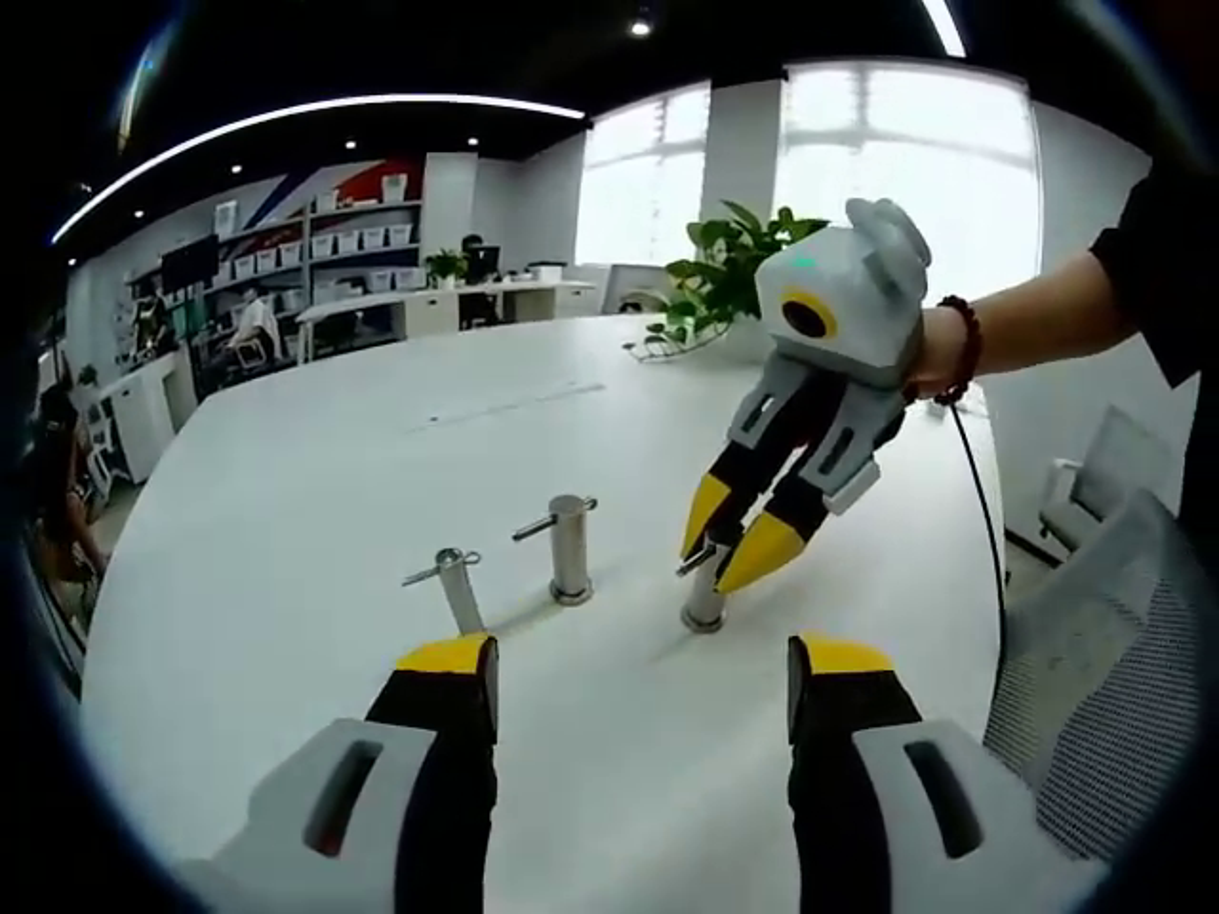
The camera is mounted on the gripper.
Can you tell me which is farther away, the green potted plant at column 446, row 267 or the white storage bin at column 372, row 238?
The white storage bin, it's more distant.

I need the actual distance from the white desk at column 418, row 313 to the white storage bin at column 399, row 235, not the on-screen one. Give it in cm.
The distance is about 265.9 centimetres.

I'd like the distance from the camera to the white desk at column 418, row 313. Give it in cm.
237.9 centimetres from the camera.

